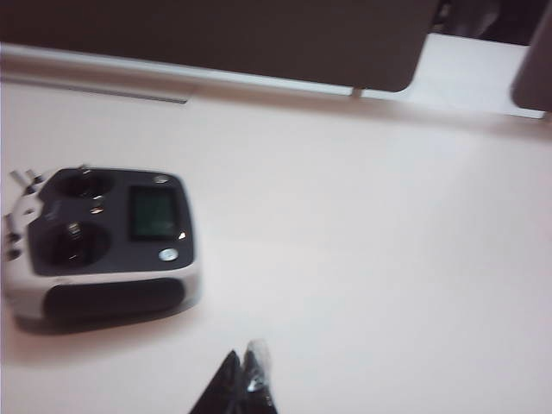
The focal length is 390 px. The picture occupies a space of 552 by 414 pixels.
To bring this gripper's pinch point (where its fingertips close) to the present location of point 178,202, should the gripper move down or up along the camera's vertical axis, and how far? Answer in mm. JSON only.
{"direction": "up", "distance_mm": 41}

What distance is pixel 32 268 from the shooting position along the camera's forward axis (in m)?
0.288

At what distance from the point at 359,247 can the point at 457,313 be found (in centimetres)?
11.5

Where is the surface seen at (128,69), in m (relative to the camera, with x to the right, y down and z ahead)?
(-0.305, -0.273, 0.791)

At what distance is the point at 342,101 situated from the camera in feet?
2.584

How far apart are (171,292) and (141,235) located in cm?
5.9

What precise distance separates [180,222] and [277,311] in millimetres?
122

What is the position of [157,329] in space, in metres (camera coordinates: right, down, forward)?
(-0.101, 0.102, 0.323)

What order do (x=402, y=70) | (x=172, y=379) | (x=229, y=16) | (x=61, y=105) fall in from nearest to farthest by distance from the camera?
(x=172, y=379)
(x=61, y=105)
(x=229, y=16)
(x=402, y=70)

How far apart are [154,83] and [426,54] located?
2.675ft

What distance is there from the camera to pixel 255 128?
0.642 metres

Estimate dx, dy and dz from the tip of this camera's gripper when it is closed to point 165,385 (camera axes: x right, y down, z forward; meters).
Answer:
(-0.075, 0.093, 0.191)

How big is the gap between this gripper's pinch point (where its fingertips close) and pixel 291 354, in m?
0.238

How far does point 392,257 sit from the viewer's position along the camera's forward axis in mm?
427

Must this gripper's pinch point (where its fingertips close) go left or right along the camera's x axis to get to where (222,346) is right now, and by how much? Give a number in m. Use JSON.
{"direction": "left", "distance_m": 0.038}

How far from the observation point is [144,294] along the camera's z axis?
12.22 inches

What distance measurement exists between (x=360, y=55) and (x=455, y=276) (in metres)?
0.495

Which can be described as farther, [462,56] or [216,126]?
[462,56]

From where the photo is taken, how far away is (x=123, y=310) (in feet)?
1.021

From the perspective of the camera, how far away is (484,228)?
1.606 ft

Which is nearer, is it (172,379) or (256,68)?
(172,379)

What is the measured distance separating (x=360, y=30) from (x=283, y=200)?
0.416 m

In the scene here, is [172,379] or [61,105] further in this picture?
[61,105]

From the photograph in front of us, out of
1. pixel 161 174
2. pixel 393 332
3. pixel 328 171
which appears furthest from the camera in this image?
pixel 328 171

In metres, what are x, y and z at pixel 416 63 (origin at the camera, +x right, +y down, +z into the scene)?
(0.260, -0.273, 0.757)

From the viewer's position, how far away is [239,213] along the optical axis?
46.0 centimetres

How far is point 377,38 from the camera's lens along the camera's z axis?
73.0 centimetres
